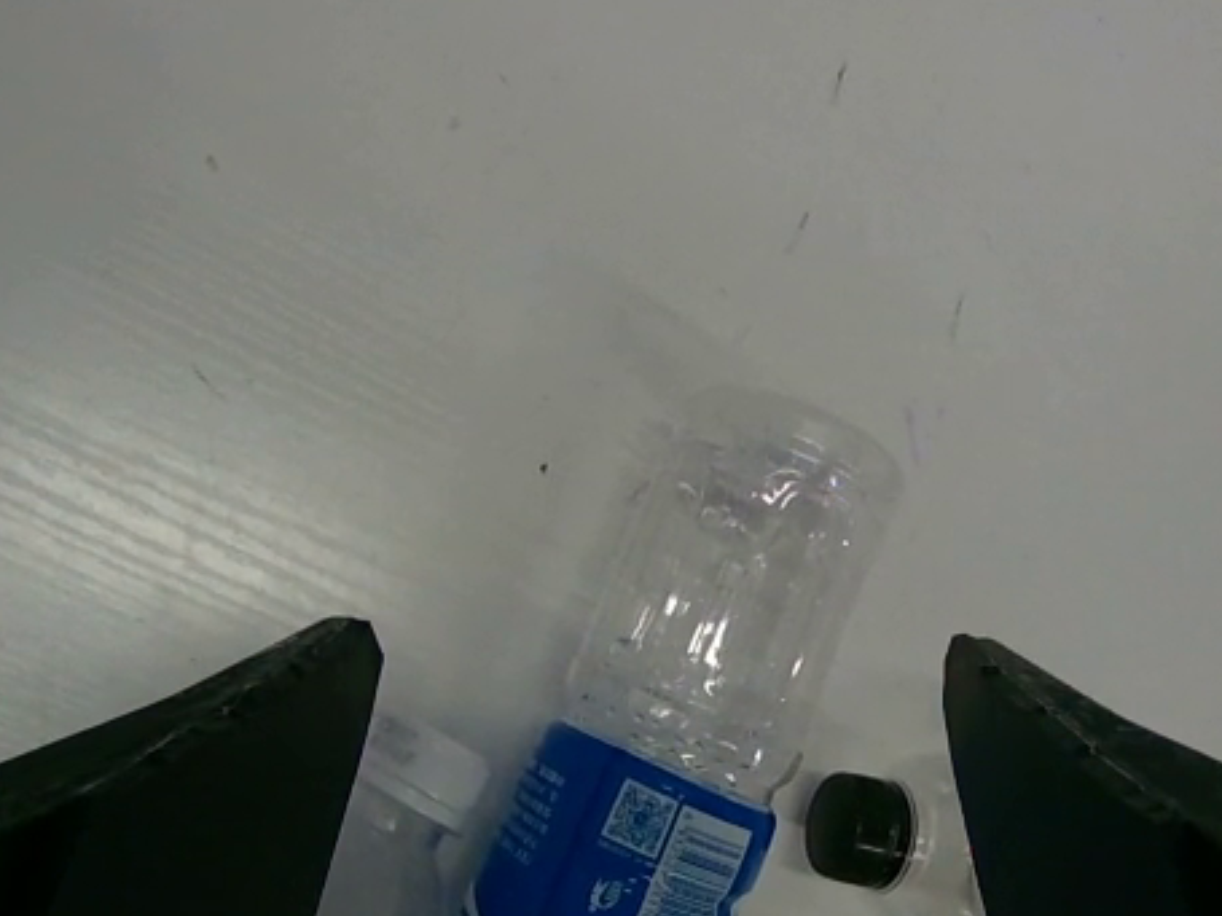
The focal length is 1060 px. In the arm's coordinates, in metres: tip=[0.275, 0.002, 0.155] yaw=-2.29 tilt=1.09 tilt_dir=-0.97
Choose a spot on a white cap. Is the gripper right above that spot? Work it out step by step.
White cap: at (412, 764)
Spot straight below the gripper: (444, 670)
Offset right in the image ≈ -0.016 m
Offset up in the image ≈ -0.022 m
Image right, in the arm's axes = (cos(yaw), sin(yaw)) = (cos(-2.29), sin(-2.29)) = (-0.659, -0.752)
Image up, in the arm's axes = (-sin(yaw), cos(yaw)) = (0.752, -0.659)
Move = offset right × image right + offset up × image up = -0.016 × (-0.659, -0.752) + (-0.022) × (0.752, -0.659) = (-0.006, 0.027) m
Target = tip + move = (0.275, 0.002) + (-0.006, 0.027) = (0.269, 0.029) m
Distance to move = √((-0.006)² + 0.027²) = 0.028 m
Lined up (within 0.02 m)? 0.028 ≥ 0.02, so no
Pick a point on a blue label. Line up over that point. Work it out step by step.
Blue label: at (616, 879)
Spot straight below the gripper: (444, 670)
Offset right in the image ≈ 0.027 m
Offset up in the image ≈ -0.046 m
Image right, in the arm's axes = (cos(yaw), sin(yaw)) = (cos(-2.29), sin(-2.29)) = (-0.659, -0.752)
Image up, in the arm's axes = (-sin(yaw), cos(yaw)) = (0.752, -0.659)
Move = offset right × image right + offset up × image up = 0.027 × (-0.659, -0.752) + (-0.046) × (0.752, -0.659) = (-0.052, 0.010) m
Target = tip + move = (0.275, 0.002) + (-0.052, 0.010) = (0.223, 0.012) m
Distance to move = √((-0.052)² + 0.010²) = 0.053 m
Lined up already (within 0.02 m)? 0.053 ≥ 0.02, so no
